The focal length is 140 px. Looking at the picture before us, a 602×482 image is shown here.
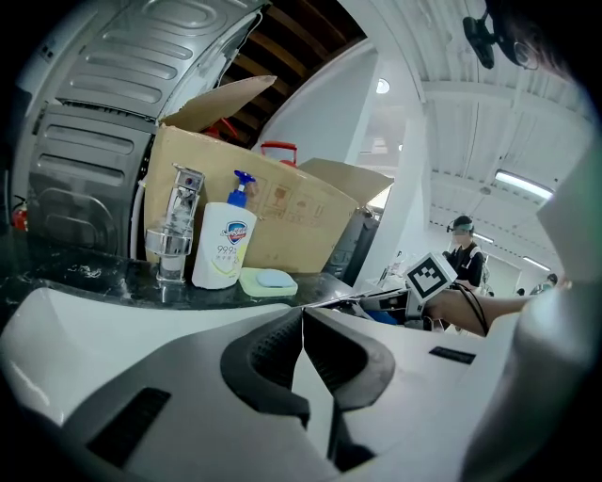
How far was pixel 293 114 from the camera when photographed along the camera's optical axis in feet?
4.346

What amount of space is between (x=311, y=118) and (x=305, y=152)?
0.425 meters

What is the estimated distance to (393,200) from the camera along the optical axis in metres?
1.321

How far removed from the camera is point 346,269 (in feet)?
4.933

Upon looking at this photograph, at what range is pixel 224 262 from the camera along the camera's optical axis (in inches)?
8.60

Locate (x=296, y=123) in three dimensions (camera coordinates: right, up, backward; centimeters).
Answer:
(-5.1, 121.6, -123.0)

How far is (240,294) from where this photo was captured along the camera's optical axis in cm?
24.5

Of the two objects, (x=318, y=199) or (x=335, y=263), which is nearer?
(x=318, y=199)

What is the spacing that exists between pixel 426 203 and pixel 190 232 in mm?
5056

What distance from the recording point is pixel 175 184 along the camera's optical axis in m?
0.150

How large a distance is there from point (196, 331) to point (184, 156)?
10.36 inches

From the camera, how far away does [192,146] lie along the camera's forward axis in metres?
0.170

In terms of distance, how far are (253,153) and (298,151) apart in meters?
1.070

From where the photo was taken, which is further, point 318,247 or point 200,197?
point 318,247

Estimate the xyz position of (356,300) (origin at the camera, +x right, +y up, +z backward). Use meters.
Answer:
(0.140, -0.155, -0.337)

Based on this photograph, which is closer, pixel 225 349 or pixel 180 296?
pixel 225 349

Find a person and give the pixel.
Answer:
(463, 253)

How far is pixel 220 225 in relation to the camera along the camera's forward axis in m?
0.196
